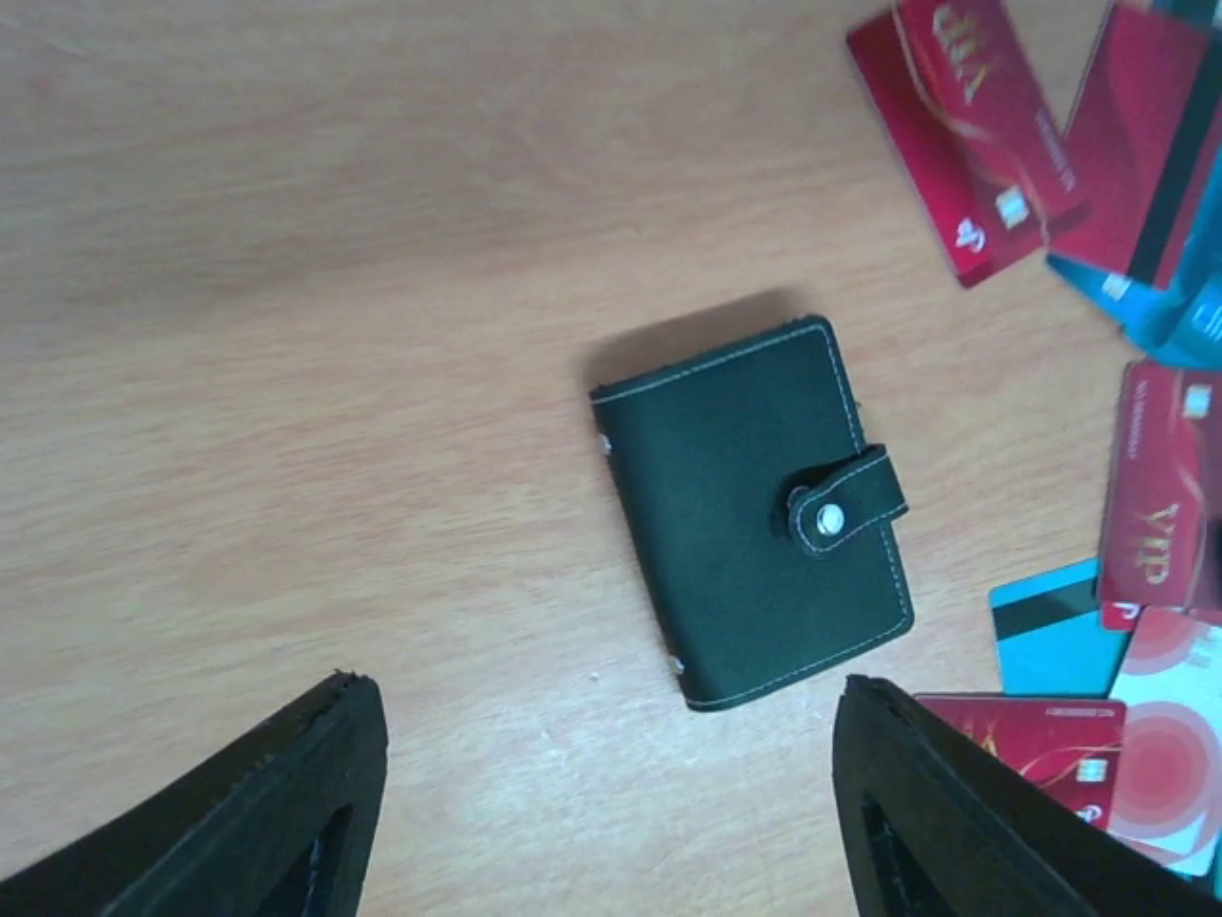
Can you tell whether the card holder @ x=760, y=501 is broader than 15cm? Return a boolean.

False

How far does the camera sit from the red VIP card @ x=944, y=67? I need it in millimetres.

238mm

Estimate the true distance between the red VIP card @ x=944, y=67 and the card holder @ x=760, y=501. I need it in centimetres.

15.2cm

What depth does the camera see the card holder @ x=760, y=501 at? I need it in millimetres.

222mm

